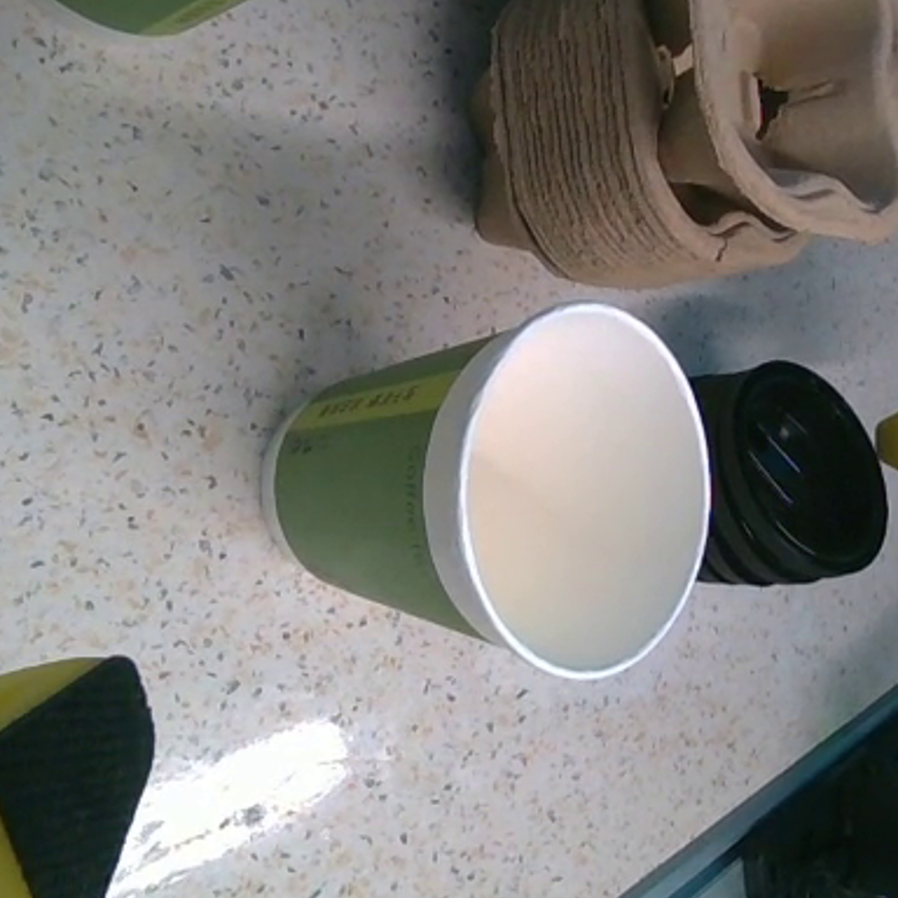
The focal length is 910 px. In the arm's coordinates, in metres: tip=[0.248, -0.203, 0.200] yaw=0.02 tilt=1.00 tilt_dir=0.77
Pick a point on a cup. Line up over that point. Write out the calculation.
Cup: pixel (503, 487)
Going straight down, the gripper lands at: (6, 584)
Gap right in the image ≈ 0.120 m
Gap up in the image ≈ 0.026 m
Image right, in the arm's axes = (cos(yaw), sin(yaw)) = (cos(0.02), sin(0.02)) = (1.000, 0.020)
Image up, in the arm's axes = (-sin(yaw), cos(yaw)) = (-0.020, 1.000)
Move = gap right × image right + gap up × image up = 0.120 × (1.000, 0.020) + 0.026 × (-0.020, 1.000) = (0.119, 0.028) m
New position = tip + move = (0.248, -0.203) + (0.119, 0.028) = (0.367, -0.175) m
Distance to move = √(0.119² + 0.028²) = 0.122 m
Lined up before moving (within 0.02 m)? 0.122 ≥ 0.02, so no
